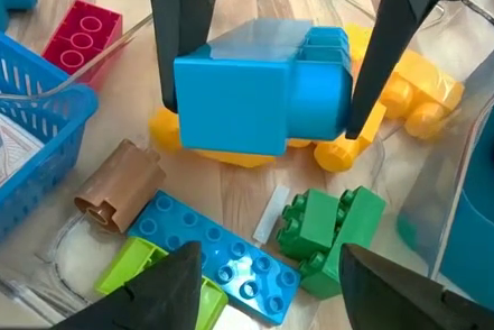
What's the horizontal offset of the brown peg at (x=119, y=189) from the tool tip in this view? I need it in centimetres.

7.1 cm to the left

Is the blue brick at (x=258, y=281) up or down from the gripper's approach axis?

down

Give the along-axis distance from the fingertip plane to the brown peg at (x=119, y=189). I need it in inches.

about 3.0 in

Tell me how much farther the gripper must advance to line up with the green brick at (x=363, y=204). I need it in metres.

about 0.105 m

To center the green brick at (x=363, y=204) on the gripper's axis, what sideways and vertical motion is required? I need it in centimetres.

6.4 cm to the right, 2.5 cm down

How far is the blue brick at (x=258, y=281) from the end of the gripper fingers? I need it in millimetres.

about 98 mm

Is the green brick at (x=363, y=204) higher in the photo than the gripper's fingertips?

yes

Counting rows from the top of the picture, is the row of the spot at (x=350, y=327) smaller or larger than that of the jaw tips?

larger

